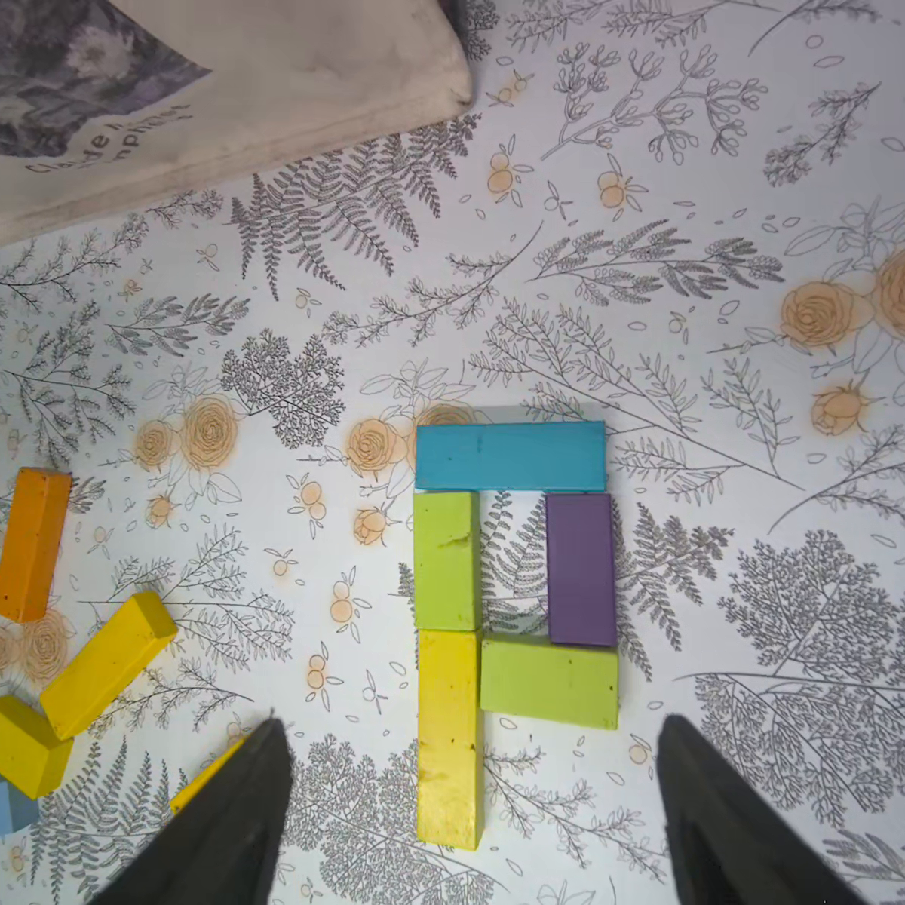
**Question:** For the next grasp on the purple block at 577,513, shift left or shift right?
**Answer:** right

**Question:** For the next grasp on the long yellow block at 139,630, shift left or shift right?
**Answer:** left

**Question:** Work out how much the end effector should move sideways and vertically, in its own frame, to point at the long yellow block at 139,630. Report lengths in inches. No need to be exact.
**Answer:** 7 inches left and 5 inches down

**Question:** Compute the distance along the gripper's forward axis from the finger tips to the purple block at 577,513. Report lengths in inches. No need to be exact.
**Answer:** 5 inches

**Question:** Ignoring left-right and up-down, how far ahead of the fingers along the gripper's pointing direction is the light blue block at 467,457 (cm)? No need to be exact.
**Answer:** 15 centimetres

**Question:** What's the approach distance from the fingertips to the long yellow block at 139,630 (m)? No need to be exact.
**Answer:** 0.15 metres

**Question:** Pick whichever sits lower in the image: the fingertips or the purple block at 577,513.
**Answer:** the fingertips

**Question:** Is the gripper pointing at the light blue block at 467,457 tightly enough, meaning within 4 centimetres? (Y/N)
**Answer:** Y

